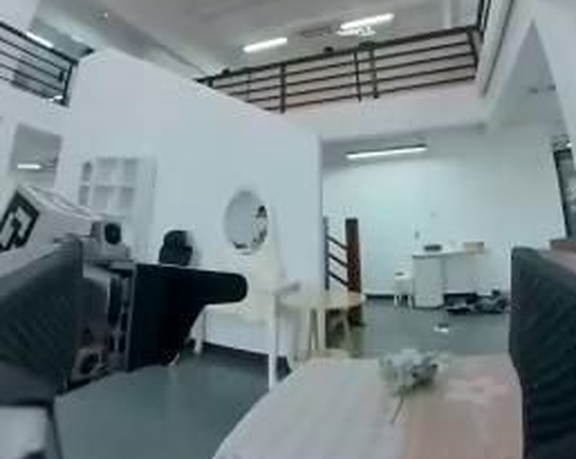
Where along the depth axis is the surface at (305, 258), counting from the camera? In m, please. About 3.24 metres from the camera.
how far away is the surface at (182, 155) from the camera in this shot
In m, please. 3.73 metres.
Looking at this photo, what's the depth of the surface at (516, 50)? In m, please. It's 2.15 metres away.
